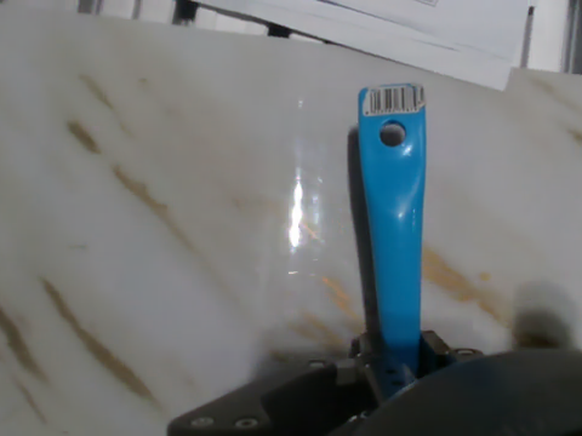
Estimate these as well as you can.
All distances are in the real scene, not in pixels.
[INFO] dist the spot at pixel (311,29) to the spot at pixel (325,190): 8 centimeters
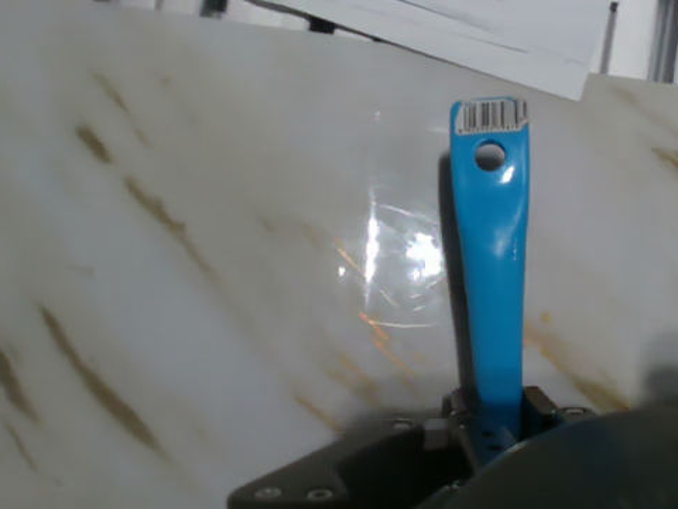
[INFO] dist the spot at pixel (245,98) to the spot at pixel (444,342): 12 centimeters
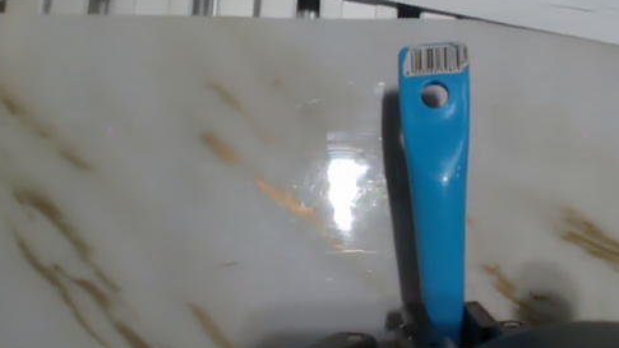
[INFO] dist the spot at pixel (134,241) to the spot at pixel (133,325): 3 centimeters
